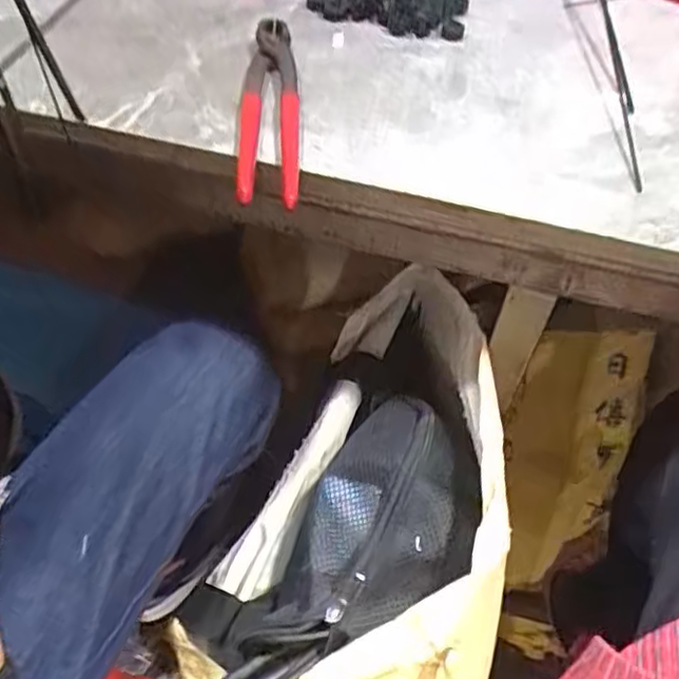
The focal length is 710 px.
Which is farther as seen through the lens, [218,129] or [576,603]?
[576,603]

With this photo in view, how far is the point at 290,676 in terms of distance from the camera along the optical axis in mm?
427

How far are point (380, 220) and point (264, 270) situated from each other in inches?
21.20

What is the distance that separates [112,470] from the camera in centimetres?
47.8

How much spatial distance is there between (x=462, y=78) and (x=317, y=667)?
0.44 meters

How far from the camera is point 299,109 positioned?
1.687 ft

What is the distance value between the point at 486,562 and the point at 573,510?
0.47 m

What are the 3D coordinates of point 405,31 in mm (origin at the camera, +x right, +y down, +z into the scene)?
(54, -250, 590)

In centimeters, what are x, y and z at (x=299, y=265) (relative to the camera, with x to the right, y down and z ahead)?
(-5.1, -9.6, 93.2)

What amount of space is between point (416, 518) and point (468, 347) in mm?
162

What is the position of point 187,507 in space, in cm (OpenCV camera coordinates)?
(-10.7, 11.9, 50.1)

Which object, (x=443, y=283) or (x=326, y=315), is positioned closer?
(x=443, y=283)

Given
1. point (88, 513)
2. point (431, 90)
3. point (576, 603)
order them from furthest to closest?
1. point (576, 603)
2. point (431, 90)
3. point (88, 513)

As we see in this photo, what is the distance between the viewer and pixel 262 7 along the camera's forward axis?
60.0 centimetres

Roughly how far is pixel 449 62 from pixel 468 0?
115 mm

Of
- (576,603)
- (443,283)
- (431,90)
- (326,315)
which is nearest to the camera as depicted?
(431,90)

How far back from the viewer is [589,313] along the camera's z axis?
913mm

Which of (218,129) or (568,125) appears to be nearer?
(218,129)

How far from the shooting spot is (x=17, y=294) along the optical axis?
90.4cm

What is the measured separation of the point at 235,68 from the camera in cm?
53.5

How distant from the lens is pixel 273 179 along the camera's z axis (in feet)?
1.59

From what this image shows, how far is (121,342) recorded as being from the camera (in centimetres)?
87.2

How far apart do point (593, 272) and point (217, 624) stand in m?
0.35
